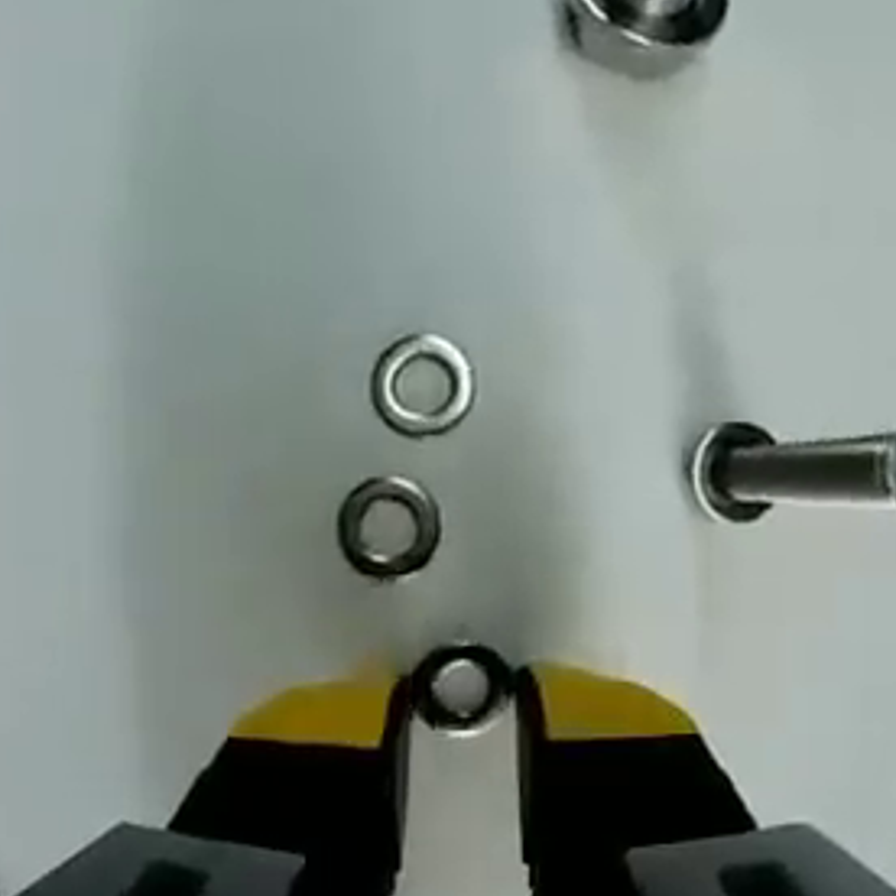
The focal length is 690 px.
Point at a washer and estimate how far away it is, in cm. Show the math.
Position in the image: (417, 352)
Edge pixels: (371, 386), (472, 386)
Size in pixels = 472 - 371 = 101 px
Physical size ≈ 2.0 cm
Distance from the camera = focal length × physical size / size in pixels = 690 × 2.0 / 101 = 13.7 cm
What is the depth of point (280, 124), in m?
0.142
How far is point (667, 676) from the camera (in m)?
0.125
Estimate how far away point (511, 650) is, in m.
0.126
